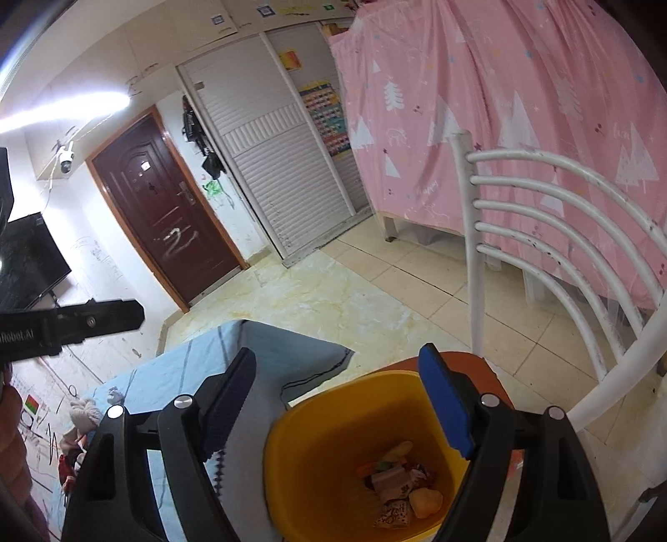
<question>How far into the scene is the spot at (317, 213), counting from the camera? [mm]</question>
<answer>I'd say 2110 mm.</answer>
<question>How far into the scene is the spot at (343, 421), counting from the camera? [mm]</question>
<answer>I'd say 325 mm.</answer>
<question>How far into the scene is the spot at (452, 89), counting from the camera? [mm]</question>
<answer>I'd say 751 mm.</answer>
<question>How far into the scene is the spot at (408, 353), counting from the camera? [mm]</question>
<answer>I'd say 1044 mm.</answer>
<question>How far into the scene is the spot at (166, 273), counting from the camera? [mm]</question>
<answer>I'd say 2232 mm.</answer>
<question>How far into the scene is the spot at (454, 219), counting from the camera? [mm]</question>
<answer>I'd say 1120 mm.</answer>
